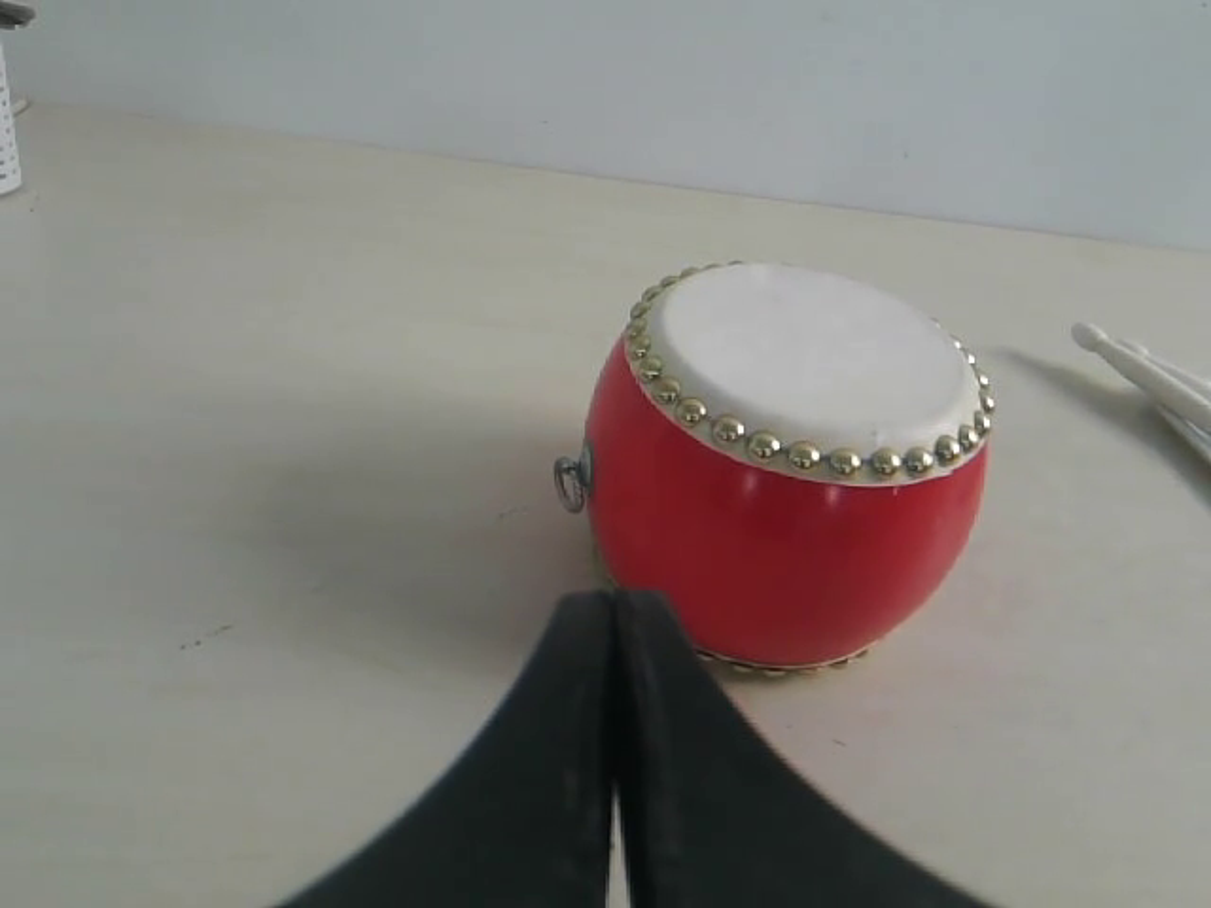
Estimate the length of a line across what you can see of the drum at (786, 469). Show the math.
Physical span ~ 13.2 cm
Opposite edges: (599, 379), (960, 553)
Span in the image = sqrt((960 - 599)**2 + (553 - 379)**2) = 401 px
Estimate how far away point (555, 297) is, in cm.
52.1
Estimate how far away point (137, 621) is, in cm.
31.3
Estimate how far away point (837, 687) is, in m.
0.33
